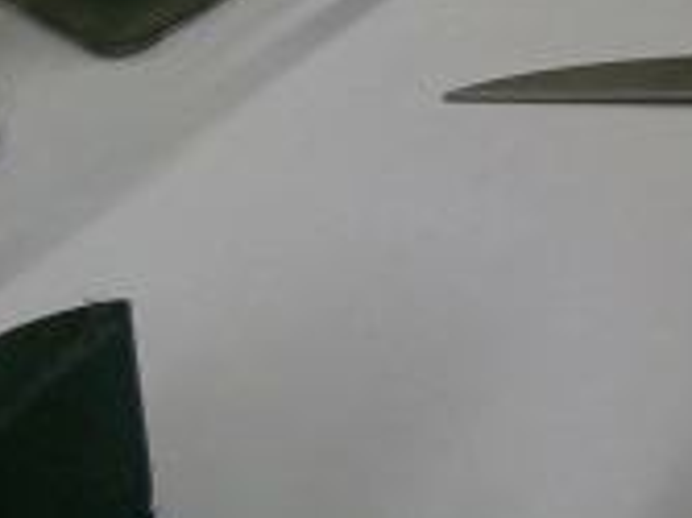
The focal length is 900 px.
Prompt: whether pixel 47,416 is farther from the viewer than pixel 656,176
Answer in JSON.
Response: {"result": false}

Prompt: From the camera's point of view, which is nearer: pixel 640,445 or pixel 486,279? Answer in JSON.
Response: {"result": "pixel 640,445"}

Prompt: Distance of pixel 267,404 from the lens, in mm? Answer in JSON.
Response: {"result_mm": 164}

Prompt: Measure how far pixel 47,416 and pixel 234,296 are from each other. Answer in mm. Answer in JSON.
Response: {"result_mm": 106}

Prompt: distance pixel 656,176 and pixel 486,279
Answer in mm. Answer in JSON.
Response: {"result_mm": 54}

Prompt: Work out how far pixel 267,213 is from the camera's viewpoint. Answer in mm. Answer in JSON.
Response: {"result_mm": 196}

